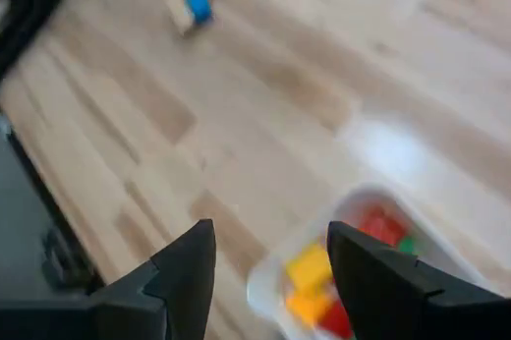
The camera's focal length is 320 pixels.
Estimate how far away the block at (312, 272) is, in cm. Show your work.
True span ≈ 3.1 cm
Opposite edges: (301, 254), (321, 285)
Span in pixels = √((321 - 301)² + (285 - 254)²) = 37 px
Depth = focal length × true span / span in pixels = 320 × 3.1 / 37 = 26.8 cm
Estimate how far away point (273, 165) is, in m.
0.357
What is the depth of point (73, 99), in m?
0.511
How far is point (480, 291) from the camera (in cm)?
6.2
